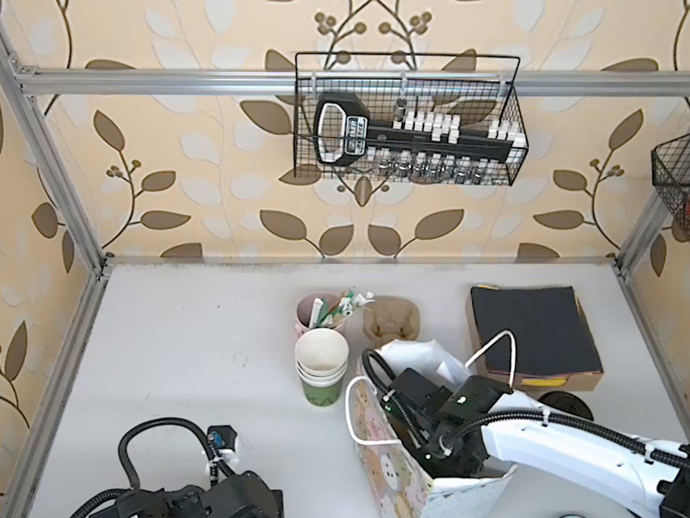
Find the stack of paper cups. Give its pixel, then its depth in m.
(320, 358), 0.967 m
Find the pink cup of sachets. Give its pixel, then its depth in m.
(314, 309), 0.900 m
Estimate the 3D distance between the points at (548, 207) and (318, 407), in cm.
62.5
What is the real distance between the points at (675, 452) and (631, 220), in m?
0.841
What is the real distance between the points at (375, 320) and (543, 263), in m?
0.438
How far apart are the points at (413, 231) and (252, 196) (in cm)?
35.3
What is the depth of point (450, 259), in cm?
124.0
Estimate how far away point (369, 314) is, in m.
1.076
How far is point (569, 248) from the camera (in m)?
1.233
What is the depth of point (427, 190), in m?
1.126
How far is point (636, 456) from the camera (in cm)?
48.7
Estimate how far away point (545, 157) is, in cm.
105.8
